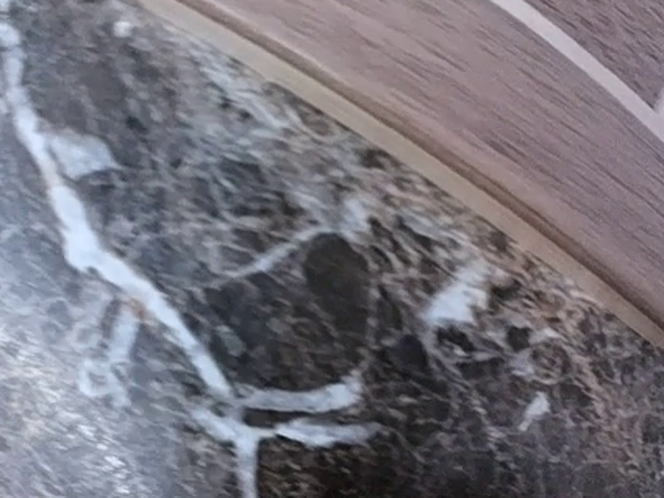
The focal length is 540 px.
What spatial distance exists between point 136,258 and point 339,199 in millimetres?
38

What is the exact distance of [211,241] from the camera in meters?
0.093

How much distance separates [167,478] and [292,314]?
0.043 m

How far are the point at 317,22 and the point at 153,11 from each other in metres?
0.038

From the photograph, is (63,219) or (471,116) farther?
(63,219)

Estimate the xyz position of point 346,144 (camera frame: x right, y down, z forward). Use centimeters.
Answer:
(0.2, -1.8, 9.2)

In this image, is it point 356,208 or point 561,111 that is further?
point 356,208

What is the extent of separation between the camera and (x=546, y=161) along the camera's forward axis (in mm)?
70

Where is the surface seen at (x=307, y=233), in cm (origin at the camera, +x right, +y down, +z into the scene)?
(-0.4, -0.3, 9.4)

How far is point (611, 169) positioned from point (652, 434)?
7.5cm

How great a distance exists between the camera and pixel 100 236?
0.297ft

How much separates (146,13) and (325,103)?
0.121ft

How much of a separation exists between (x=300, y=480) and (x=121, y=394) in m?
0.039

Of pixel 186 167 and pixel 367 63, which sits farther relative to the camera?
pixel 186 167

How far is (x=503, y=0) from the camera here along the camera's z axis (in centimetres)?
6.7

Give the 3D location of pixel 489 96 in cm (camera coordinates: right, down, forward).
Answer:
(2.1, -2.1, 6.9)

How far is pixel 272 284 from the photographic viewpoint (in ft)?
0.310

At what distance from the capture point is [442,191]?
95 millimetres

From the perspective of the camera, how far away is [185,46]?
88mm

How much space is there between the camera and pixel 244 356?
96 millimetres

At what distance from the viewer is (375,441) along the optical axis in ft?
0.329
